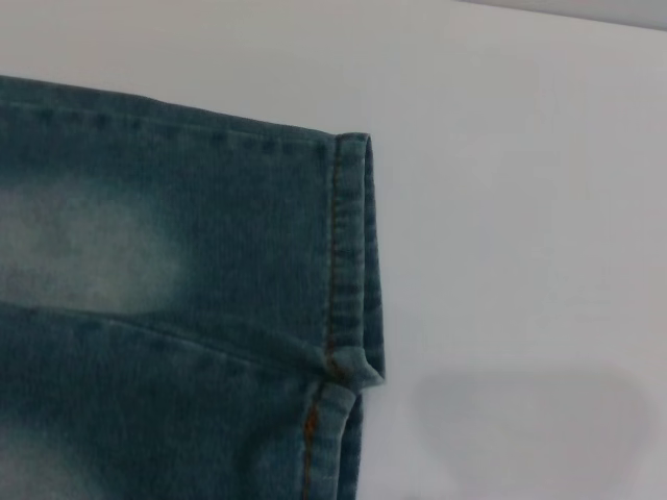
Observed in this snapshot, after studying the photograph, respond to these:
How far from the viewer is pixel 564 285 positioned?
0.335 meters

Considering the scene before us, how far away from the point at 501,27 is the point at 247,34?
17.6 cm

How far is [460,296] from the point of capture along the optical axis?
325 millimetres

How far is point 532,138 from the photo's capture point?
1.277 feet

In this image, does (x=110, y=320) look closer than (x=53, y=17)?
Yes

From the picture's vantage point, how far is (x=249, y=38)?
0.410 meters

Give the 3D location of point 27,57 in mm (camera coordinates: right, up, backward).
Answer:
(-186, 115, -378)

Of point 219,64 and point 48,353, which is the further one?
point 219,64

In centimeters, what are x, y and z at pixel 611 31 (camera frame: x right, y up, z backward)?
(19.2, 15.6, -45.2)

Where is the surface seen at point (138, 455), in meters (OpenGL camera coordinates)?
(-0.084, -0.085, -0.263)

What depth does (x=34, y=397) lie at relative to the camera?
260mm

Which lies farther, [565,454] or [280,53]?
[280,53]

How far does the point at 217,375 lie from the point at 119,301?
0.211 feet

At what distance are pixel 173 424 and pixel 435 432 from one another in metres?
0.115

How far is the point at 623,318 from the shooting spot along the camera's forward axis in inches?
12.95

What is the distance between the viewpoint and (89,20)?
402mm

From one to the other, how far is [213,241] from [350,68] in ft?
0.512

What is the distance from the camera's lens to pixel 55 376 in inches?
10.29

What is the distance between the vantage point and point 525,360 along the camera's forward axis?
31.0cm

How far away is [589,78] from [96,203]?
0.320 metres

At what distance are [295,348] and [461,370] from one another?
8.5 centimetres
